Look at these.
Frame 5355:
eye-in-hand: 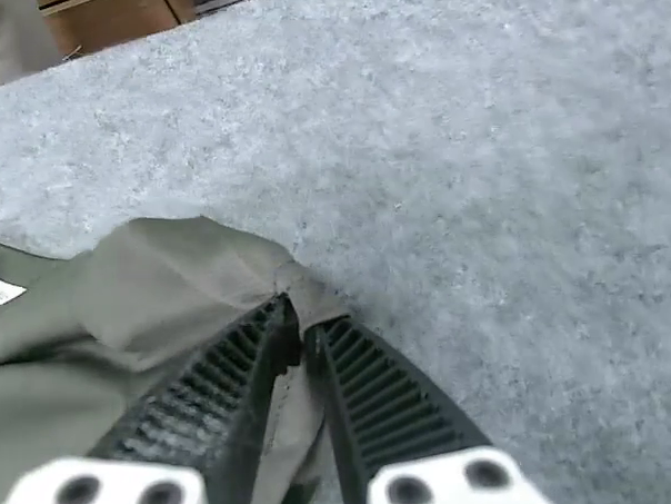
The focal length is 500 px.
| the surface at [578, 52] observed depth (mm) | 206 |
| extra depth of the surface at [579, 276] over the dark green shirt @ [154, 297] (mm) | 29 |
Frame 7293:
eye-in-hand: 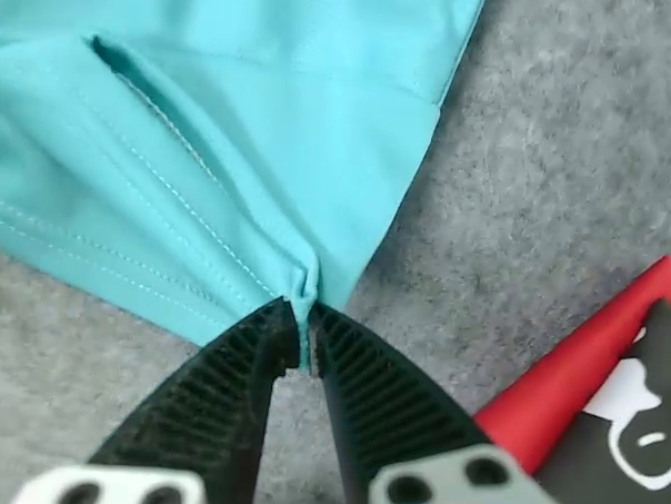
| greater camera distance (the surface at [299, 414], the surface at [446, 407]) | surface at [299, 414] |
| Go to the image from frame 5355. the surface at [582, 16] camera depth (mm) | 209 |
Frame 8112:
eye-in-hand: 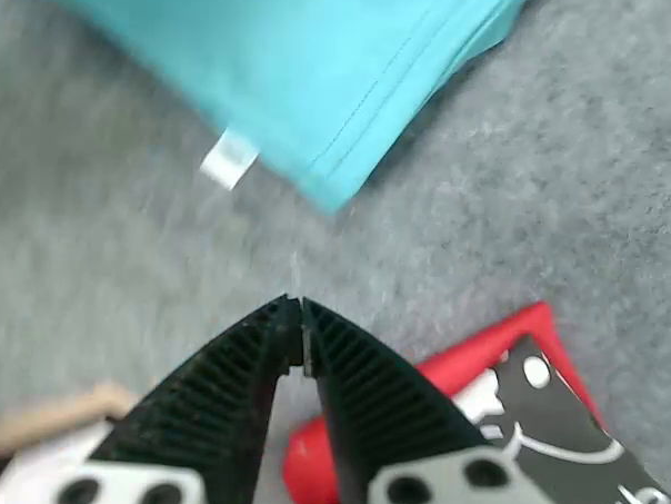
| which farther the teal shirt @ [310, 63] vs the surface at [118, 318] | surface at [118, 318] |
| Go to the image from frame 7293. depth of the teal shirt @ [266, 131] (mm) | 157 |
